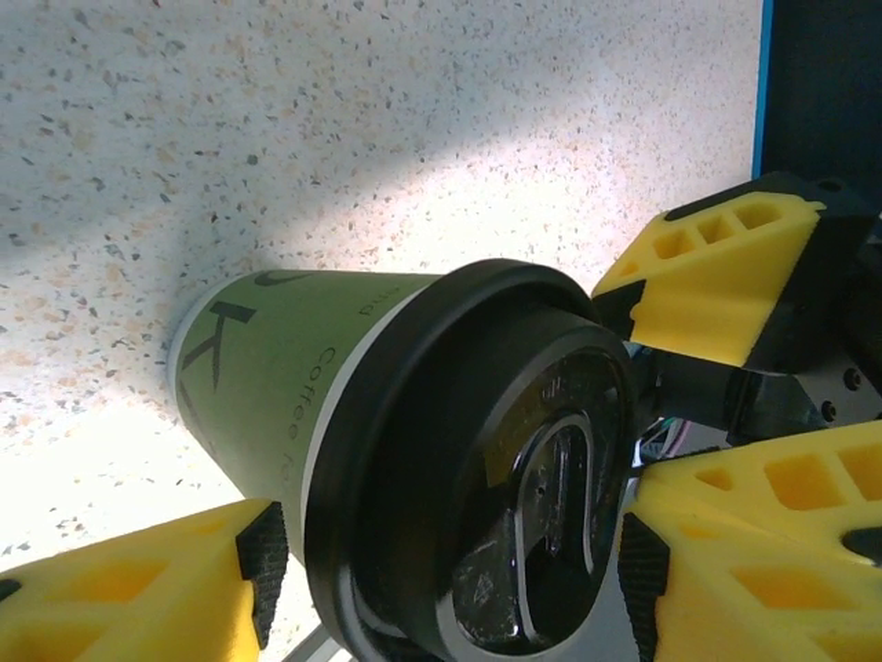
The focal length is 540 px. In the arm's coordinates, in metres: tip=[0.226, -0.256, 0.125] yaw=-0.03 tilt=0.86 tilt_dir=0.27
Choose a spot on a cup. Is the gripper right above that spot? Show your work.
Cup: pixel (276, 402)
Where the gripper would land: (448, 527)
Offset right in the image ≈ -0.009 m
Offset up in the image ≈ 0.016 m
Image right, in the arm's axes = (cos(yaw), sin(yaw)) = (cos(-0.03), sin(-0.03)) = (1.000, -0.030)
Image up, in the arm's axes = (-sin(yaw), cos(yaw)) = (0.030, 1.000)
Move = offset right · image right + offset up · image up = -0.009 · (1.000, -0.030) + 0.016 · (0.030, 1.000) = (-0.009, 0.016) m
Goal = tip + move = (0.226, -0.256) + (-0.009, 0.016) = (0.217, -0.240) m
Length of the move = √((-0.009)² + 0.016²) = 0.018 m
Lined up (within 0.02 m)? 0.018 < 0.02, so yes
